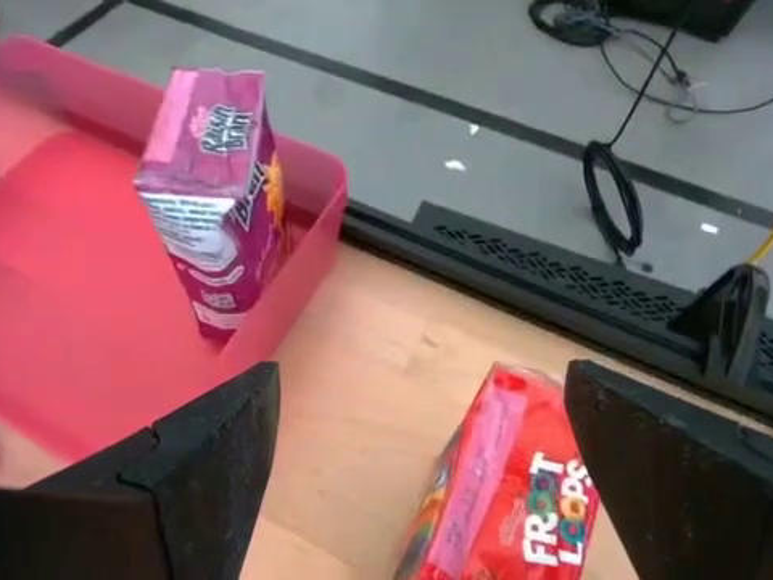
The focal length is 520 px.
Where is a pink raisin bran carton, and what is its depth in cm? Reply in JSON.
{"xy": [210, 178], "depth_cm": 19.3}
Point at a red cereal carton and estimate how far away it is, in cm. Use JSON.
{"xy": [503, 524], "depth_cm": 13.7}
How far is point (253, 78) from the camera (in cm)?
22.4
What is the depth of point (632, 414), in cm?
8.3
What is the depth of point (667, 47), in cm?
175.7
